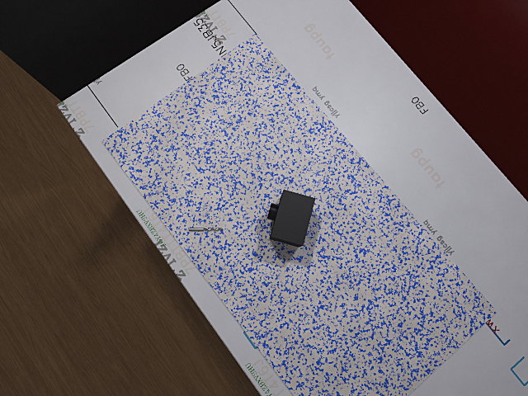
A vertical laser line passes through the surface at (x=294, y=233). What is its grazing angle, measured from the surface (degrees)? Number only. 90
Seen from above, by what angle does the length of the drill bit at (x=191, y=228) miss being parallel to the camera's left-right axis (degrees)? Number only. 1
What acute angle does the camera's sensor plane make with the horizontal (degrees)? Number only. 10
